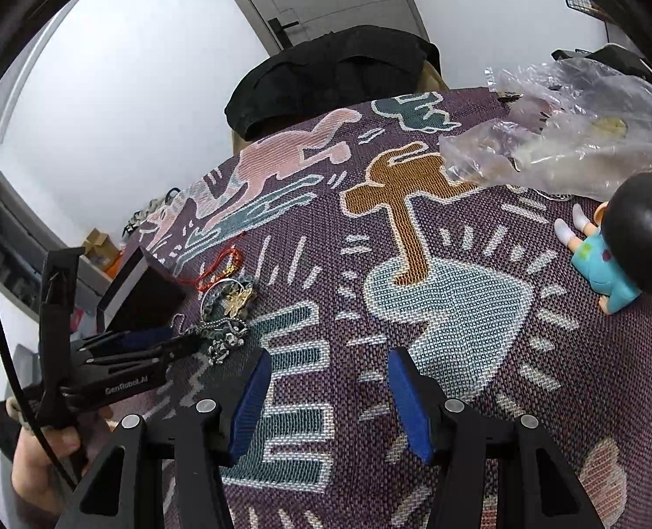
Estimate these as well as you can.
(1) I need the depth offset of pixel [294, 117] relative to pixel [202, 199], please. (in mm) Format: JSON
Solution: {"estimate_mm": 94}
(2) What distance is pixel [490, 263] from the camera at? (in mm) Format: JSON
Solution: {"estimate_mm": 156}
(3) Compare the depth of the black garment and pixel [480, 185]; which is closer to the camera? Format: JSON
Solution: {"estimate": "pixel [480, 185]"}
